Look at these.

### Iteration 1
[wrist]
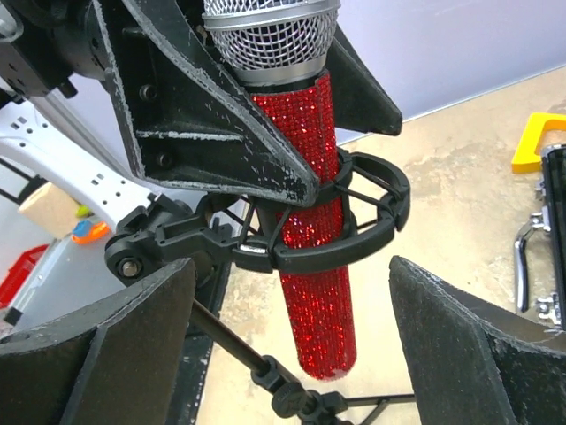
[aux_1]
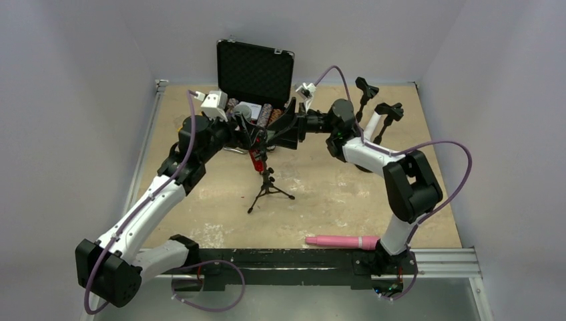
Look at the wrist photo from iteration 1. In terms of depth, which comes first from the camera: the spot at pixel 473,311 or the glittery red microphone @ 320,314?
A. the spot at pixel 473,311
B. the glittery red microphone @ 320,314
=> A
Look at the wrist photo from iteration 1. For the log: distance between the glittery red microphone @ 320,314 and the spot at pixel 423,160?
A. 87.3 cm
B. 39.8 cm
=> B

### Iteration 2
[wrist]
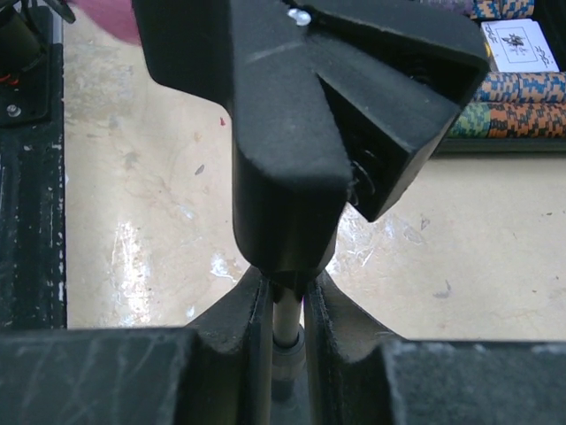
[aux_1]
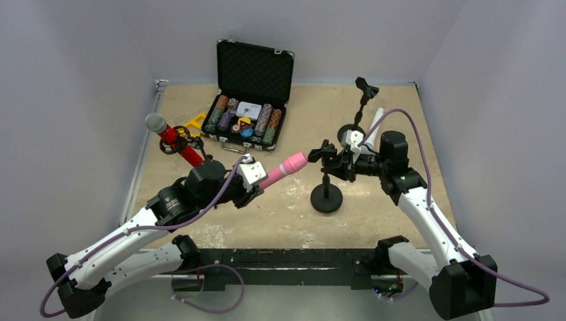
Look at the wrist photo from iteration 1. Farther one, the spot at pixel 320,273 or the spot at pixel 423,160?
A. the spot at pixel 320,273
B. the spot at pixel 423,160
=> B

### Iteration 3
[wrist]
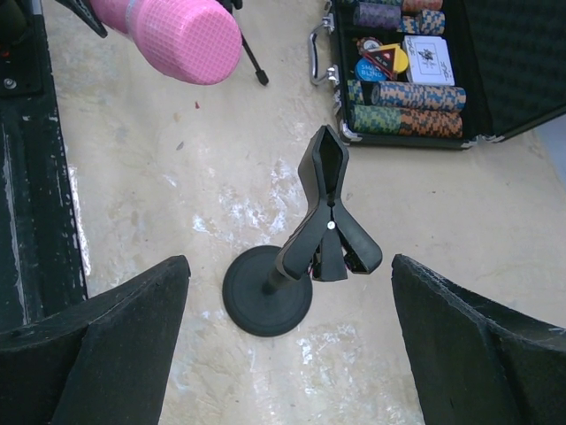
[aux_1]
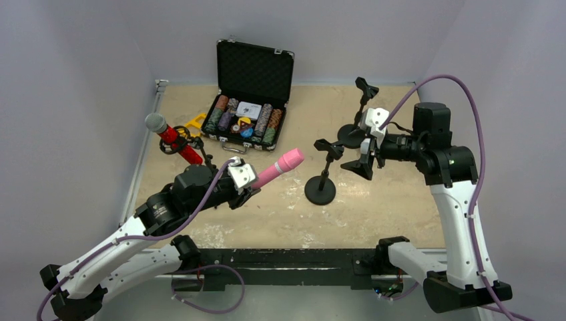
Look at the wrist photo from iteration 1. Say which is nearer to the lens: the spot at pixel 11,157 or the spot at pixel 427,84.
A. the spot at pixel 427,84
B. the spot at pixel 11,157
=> B
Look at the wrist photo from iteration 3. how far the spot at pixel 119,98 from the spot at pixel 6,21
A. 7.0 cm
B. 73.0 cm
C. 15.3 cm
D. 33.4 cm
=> C
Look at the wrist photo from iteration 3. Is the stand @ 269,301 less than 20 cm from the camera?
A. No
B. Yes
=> A
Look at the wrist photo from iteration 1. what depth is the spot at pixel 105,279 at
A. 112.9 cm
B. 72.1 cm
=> B
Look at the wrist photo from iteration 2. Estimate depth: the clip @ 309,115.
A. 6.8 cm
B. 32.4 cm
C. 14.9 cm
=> A
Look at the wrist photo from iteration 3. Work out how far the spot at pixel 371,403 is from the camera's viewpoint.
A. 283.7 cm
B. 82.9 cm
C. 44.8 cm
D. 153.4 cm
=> C
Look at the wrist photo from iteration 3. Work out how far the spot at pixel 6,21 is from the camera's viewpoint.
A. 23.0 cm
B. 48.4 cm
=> B
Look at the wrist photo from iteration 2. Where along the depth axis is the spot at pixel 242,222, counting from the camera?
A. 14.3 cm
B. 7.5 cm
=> B
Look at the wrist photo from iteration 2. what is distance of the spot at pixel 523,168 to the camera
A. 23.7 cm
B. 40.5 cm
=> B
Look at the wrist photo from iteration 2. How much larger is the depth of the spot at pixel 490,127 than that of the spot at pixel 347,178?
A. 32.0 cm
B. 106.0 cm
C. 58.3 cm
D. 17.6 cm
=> A
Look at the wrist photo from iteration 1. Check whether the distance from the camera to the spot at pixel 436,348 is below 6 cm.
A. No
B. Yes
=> A
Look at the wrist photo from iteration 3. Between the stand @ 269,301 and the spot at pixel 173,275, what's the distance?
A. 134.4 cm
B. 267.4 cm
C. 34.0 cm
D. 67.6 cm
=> C
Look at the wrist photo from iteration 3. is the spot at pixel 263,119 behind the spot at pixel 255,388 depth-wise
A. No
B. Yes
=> B
